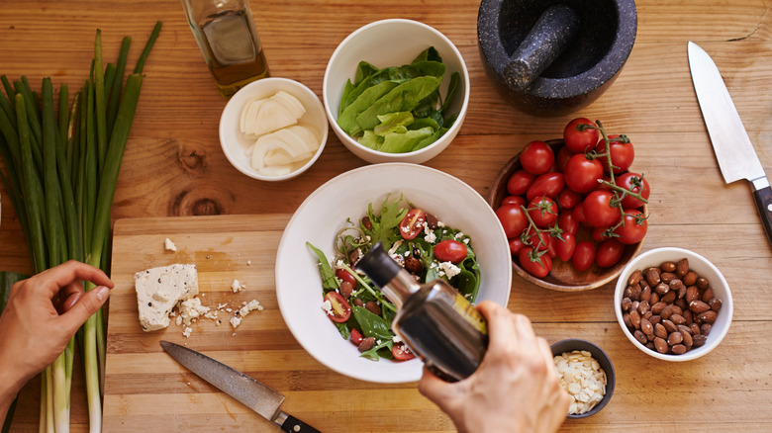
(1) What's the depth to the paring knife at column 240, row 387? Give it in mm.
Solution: 832 mm
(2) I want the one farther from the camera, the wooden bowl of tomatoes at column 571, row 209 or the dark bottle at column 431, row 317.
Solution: The wooden bowl of tomatoes
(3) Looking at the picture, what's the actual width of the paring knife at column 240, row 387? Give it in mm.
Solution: 26 mm
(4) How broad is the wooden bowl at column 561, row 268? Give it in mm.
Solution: 155 mm
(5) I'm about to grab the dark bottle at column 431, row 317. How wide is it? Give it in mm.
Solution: 58 mm
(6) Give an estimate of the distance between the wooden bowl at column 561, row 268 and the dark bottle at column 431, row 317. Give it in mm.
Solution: 256 mm
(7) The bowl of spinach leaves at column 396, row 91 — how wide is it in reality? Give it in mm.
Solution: 153 mm
